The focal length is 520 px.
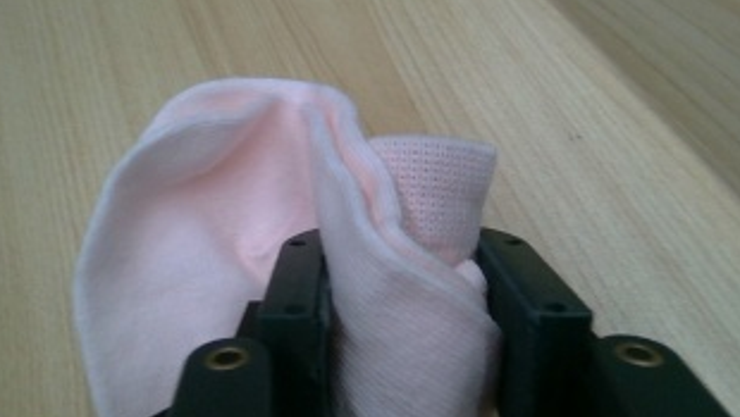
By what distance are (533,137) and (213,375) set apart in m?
0.099

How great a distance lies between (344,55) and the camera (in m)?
0.150

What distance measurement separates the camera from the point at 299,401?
69 millimetres

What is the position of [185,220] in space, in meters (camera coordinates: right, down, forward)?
(-0.036, 0.002, 0.101)

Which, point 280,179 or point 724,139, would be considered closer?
point 280,179

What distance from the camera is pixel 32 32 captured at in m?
0.169

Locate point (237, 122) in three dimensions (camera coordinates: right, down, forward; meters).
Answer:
(-0.026, -0.017, 0.101)

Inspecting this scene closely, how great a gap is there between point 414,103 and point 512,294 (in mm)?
77

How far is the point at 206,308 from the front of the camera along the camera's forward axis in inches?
3.73

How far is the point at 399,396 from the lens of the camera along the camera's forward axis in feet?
0.238

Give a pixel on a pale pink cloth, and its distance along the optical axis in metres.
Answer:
[330, 260], 0.085 metres

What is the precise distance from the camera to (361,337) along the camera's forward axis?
7.7cm

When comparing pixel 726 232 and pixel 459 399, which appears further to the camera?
pixel 726 232

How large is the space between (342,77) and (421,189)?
6.9cm

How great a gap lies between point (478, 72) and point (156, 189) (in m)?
0.089

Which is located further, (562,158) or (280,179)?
(562,158)

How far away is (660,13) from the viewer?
147 millimetres

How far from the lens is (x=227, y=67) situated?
0.152 meters
